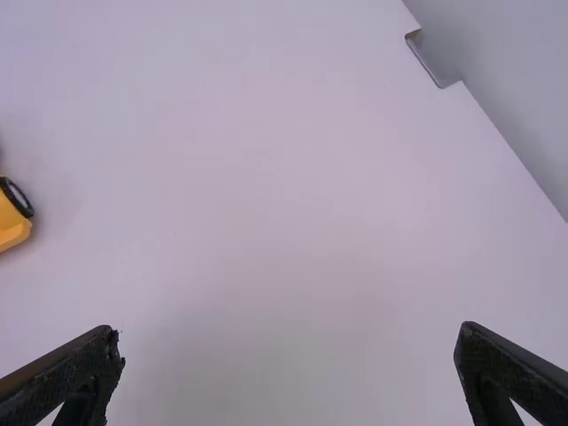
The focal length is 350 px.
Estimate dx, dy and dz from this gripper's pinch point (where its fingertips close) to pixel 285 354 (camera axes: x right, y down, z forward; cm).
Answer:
(-0.1, 5.3, 12.8)

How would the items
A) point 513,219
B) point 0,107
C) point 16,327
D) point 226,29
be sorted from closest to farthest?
1. point 16,327
2. point 0,107
3. point 226,29
4. point 513,219

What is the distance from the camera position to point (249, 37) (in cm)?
28.7

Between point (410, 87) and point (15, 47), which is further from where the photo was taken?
point (410, 87)

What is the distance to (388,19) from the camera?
337 mm

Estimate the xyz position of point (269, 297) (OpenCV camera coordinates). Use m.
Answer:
(-0.010, 0.053, 0.231)

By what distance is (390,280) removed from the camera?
0.26 metres

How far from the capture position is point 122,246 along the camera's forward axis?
217 mm

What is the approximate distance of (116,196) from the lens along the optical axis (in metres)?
0.23

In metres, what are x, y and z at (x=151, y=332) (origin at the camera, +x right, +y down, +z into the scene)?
(-0.080, 0.069, 0.207)

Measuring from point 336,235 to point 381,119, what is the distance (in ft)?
0.38

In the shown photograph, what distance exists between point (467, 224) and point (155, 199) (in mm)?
246

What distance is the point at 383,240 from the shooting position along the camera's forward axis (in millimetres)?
265

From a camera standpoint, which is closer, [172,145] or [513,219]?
[172,145]

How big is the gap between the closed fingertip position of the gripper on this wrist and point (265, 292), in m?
0.14

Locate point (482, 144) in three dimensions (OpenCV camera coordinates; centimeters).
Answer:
(18.3, -6.8, 32.1)

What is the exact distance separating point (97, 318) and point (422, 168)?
0.27 metres

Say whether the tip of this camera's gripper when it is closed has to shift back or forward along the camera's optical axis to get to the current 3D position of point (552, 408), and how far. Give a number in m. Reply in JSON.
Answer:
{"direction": "back", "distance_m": 0.033}

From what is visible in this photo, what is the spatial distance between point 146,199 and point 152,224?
18mm

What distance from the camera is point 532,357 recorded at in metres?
0.07

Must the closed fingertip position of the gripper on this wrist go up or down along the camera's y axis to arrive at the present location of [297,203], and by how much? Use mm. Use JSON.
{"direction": "up", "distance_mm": 45}

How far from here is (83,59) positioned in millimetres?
246

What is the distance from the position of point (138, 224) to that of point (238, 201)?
0.07 meters

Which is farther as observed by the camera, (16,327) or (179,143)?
(179,143)

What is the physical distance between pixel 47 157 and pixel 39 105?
0.04 m

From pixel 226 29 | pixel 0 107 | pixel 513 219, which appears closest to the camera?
pixel 0 107

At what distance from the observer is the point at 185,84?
0.26 metres
